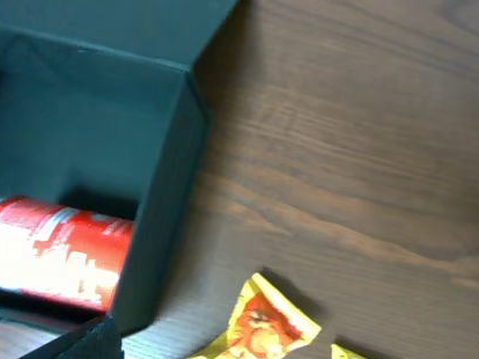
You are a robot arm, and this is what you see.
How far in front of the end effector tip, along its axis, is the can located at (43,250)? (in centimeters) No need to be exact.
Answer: About 13 centimeters
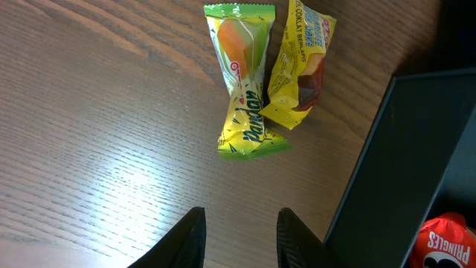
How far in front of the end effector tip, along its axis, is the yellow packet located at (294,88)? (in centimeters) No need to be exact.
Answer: About 11 centimeters
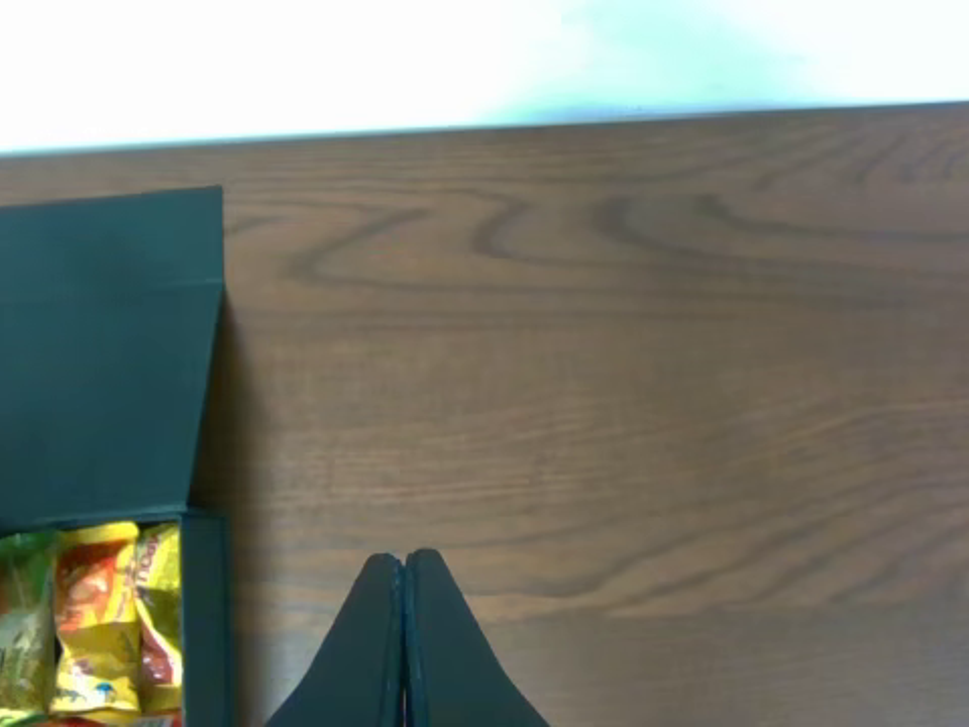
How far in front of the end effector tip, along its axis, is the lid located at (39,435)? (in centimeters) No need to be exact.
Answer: About 26 centimeters
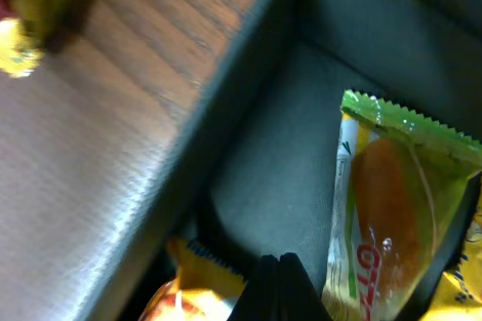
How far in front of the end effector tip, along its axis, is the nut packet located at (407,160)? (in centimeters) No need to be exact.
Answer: About 4 centimeters
